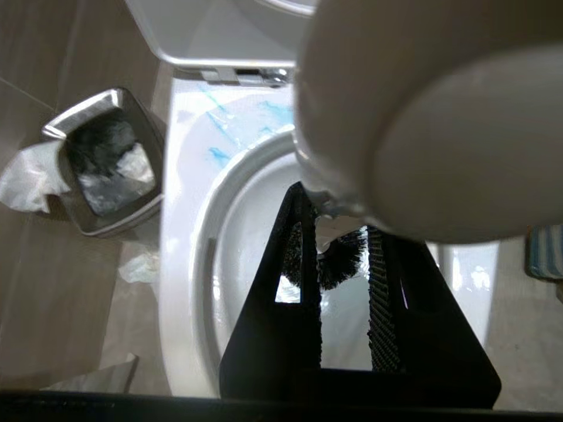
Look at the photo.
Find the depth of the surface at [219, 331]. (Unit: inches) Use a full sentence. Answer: The surface at [219, 331] has a depth from the camera of 18.7 in.
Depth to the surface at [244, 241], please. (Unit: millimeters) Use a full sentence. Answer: Along the camera's viewing axis, the surface at [244, 241] is 538 mm out.
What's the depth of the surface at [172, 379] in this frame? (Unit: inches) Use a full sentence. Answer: The surface at [172, 379] lies at roughly 16.4 in from the camera.
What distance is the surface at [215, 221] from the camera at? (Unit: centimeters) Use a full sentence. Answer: The z-distance from the camera to the surface at [215, 221] is 47.5 cm.
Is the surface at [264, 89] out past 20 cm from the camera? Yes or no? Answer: Yes
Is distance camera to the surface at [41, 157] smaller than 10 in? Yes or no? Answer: No
